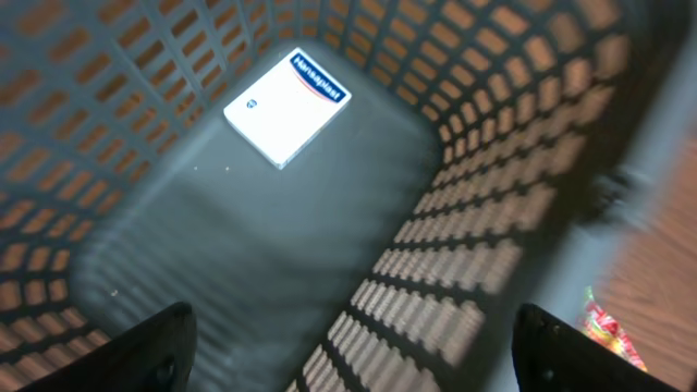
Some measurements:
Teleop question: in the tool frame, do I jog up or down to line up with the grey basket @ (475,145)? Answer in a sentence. Go down.
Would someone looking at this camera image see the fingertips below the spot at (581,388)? No.
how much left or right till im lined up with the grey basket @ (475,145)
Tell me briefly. Best guess: 11.8 centimeters right.
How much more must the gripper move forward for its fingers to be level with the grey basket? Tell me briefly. Around 24.8 centimeters to go.
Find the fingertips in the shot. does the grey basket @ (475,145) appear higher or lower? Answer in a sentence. In the shot, the grey basket @ (475,145) appears higher than the fingertips.
